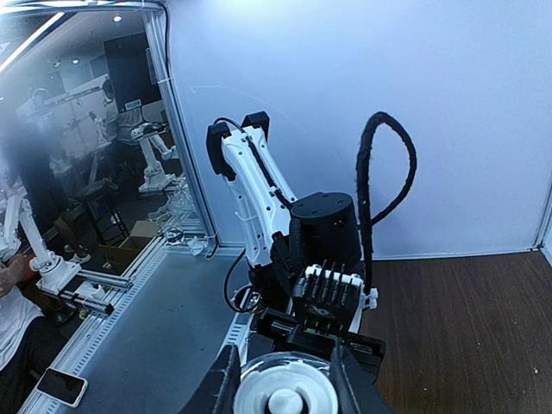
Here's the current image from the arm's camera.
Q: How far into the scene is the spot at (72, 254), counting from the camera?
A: roughly 246.3 cm
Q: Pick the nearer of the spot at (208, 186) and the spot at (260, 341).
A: the spot at (260, 341)
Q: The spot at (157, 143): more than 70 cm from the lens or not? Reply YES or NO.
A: YES
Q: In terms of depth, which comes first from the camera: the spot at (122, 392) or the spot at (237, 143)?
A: the spot at (237, 143)
